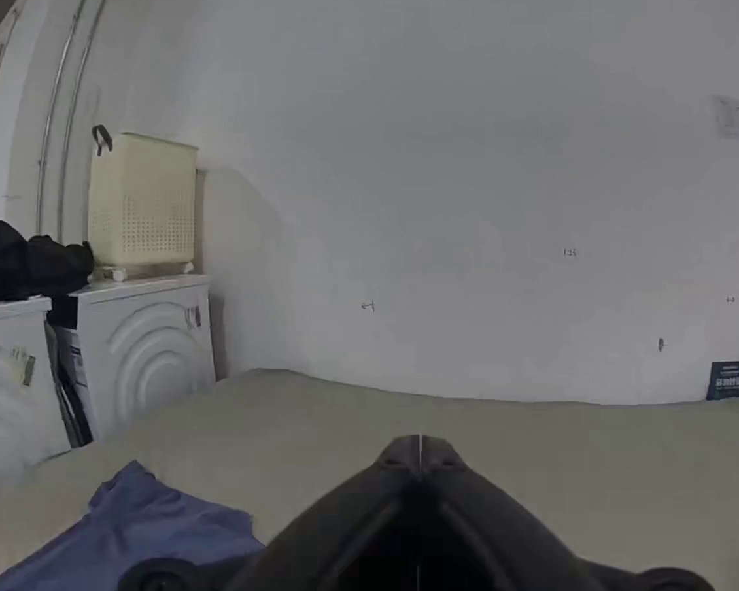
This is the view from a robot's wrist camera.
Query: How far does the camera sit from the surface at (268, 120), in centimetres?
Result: 129.5 centimetres.
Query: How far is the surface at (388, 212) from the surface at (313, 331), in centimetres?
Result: 49.5 centimetres.
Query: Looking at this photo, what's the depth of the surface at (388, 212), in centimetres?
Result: 117.8 centimetres.
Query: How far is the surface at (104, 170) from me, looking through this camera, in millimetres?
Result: 1046 millimetres.
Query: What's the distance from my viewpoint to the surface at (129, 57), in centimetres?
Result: 153.6 centimetres.
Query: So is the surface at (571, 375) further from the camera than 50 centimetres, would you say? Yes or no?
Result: Yes.
